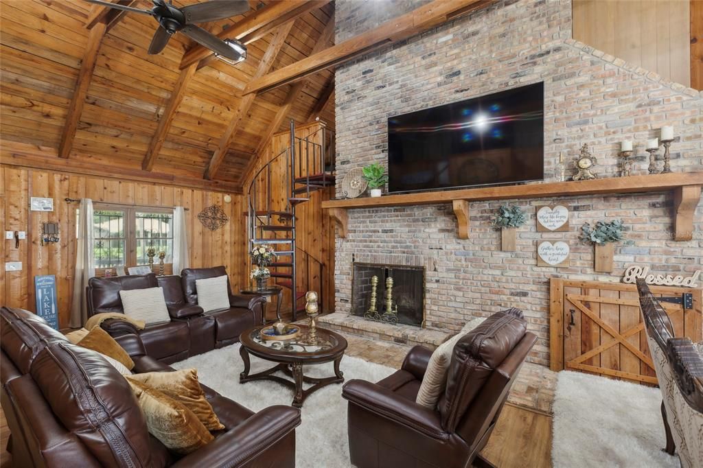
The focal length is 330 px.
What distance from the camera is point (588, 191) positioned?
9.91 feet

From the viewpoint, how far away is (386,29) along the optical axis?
13.9 feet

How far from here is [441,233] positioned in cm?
409

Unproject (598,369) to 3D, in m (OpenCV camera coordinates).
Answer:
(2.33, 1.28, 3.10)

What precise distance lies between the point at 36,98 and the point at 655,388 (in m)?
7.86

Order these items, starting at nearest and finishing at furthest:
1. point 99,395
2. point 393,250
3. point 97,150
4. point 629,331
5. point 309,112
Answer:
point 99,395
point 629,331
point 393,250
point 97,150
point 309,112

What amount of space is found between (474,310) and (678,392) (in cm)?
263

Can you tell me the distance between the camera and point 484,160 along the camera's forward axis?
3664 millimetres

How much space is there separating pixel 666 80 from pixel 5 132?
25.9 ft

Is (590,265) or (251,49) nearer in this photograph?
(590,265)

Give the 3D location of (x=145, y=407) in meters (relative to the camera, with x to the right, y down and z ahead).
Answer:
(-0.75, 0.63, 1.20)

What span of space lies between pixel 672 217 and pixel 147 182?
24.4 ft

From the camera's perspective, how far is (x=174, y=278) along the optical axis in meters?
4.39

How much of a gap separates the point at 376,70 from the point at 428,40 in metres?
0.79

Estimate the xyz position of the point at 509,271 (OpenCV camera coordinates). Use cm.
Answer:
(174, 41, 361)

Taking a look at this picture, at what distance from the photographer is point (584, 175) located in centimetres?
313

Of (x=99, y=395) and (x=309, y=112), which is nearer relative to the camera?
(x=99, y=395)

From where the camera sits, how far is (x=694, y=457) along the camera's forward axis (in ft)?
3.80

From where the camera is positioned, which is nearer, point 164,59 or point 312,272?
point 164,59

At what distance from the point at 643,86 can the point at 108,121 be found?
6.92m

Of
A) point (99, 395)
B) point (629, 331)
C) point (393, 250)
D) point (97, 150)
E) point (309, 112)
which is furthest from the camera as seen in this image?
point (309, 112)

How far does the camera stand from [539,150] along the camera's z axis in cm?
334

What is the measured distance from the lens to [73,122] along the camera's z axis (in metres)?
4.82
